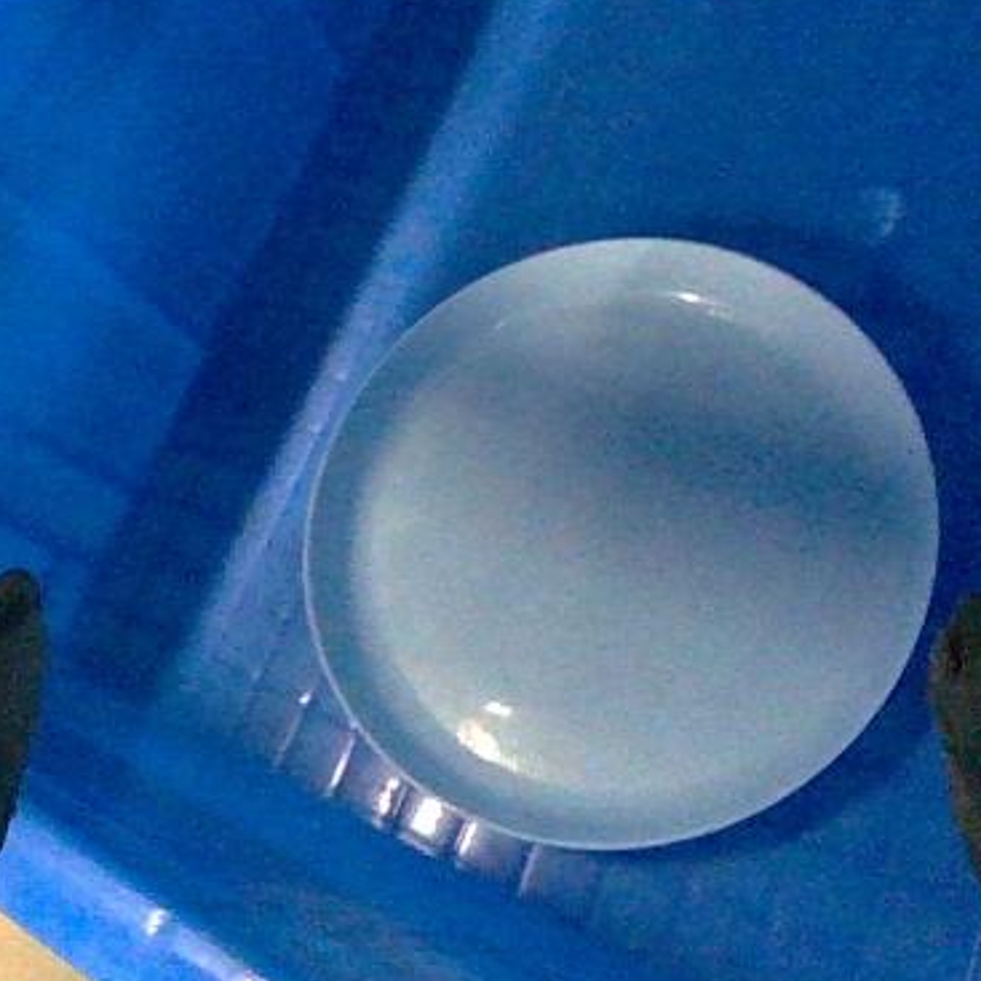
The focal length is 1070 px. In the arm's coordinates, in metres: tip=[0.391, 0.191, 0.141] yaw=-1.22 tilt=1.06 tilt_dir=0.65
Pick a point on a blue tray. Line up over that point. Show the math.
Blue tray: at (720, 54)
Spot straight below the gripper: (824, 798)
Gap right in the image ≈ 0.001 m
Gap up in the image ≈ 0.267 m
Image right, in the arm's axes = (cos(yaw), sin(yaw)) = (cos(-1.22), sin(-1.22)) = (0.344, -0.939)
Image up, in the arm's axes = (-sin(yaw), cos(yaw)) = (0.939, 0.344)
Move = gap right · image right + gap up · image up = 0.001 · (0.344, -0.939) + 0.267 · (0.939, 0.344) = (0.251, 0.091) m
New position = tip + move = (0.391, 0.191) + (0.251, 0.091) = (0.642, 0.282) m
Distance to move = √(0.251² + 0.091²) = 0.267 m
Lined up before moving (within 0.02 m)? 0.267 ≥ 0.02, so no
